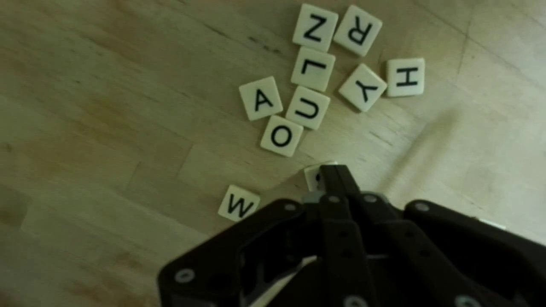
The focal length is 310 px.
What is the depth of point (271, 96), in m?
0.160
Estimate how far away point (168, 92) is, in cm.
16.2
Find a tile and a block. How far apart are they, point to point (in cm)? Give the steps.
Tile: pixel (363, 88), depth ≈ 16.1 cm
Block: pixel (258, 92), depth ≈ 16.0 cm
Difference in the image plane ≈ 5.4 cm
Depth difference = 16.1 − 16.0 = 0.1 cm
Straight-line distance = √(difference in the image plane² + depth difference²) = √(5.4² + 0.1²) = 5.4 cm
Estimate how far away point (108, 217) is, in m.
0.176
